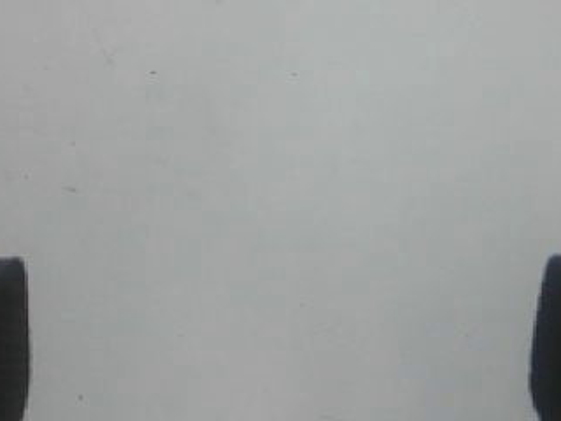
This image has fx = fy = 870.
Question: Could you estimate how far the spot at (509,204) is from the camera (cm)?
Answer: 43 centimeters

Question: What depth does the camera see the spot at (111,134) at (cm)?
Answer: 43 centimeters

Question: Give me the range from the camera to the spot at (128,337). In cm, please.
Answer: 38 centimeters

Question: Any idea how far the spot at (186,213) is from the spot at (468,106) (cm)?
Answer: 16 centimeters

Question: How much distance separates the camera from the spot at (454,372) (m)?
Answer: 0.38 meters

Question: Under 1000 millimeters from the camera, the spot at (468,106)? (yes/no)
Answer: yes

